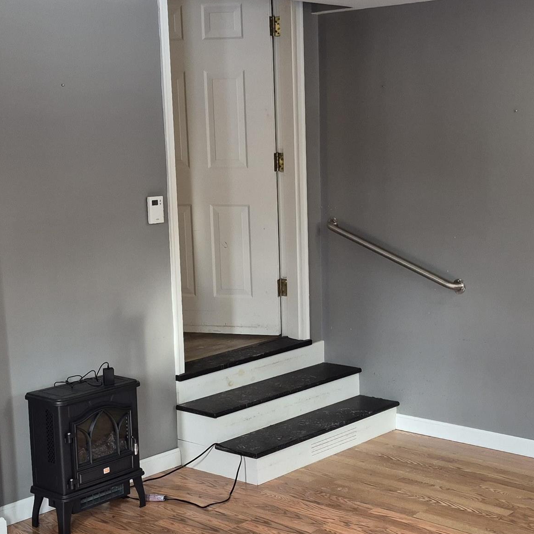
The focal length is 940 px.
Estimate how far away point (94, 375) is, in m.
3.98
